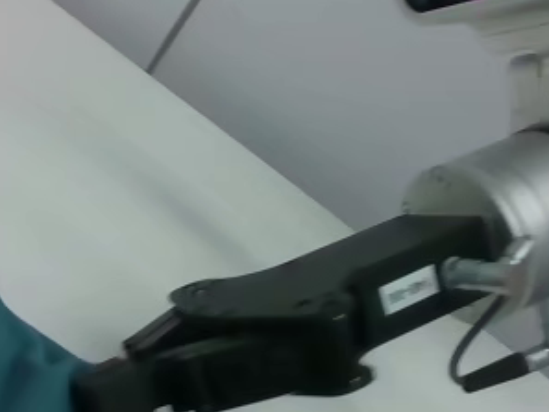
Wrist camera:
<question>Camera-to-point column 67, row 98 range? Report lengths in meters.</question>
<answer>Approx. 0.609 meters</answer>
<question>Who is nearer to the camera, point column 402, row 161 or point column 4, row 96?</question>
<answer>Point column 4, row 96</answer>
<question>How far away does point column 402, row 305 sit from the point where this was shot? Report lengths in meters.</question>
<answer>Approx. 0.351 meters</answer>
